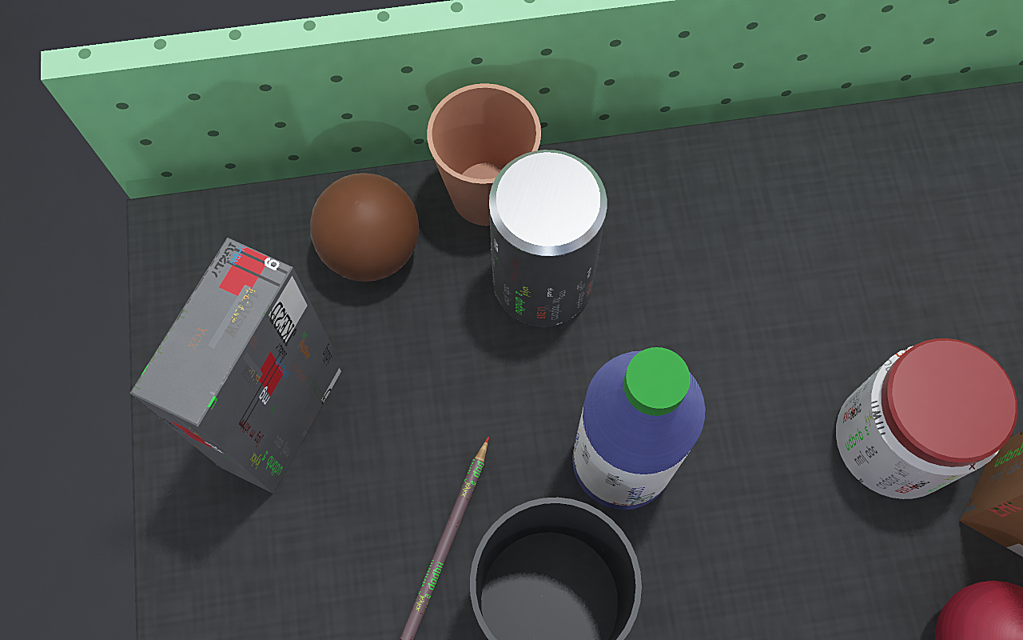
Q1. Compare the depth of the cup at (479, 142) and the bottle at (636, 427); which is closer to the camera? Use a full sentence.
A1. Comparing the cup at (479, 142) and the bottle at (636, 427), the smaller distance from the camera belongs to the bottle.

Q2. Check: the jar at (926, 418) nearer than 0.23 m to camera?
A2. No.

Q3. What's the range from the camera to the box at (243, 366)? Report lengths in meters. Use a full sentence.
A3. By my estimate, the box at (243, 366) is 0.516 m from the camera.

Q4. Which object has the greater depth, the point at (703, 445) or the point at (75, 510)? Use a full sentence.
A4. When the point at (703, 445) and the point at (75, 510) are compared by camera distance, the farther is the point at (75, 510).

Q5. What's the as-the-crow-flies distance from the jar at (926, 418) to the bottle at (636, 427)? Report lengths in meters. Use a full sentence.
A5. Going straight from the jar at (926, 418) to the bottle at (636, 427) covers 0.171 m.

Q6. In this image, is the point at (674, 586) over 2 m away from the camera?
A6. No.

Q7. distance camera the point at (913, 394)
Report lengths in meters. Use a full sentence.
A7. The point at (913, 394) has a depth from the camera of 0.571 m.

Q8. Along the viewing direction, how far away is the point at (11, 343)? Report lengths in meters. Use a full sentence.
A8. The estimated depth of the point at (11, 343) from the camera is 1.647 m.

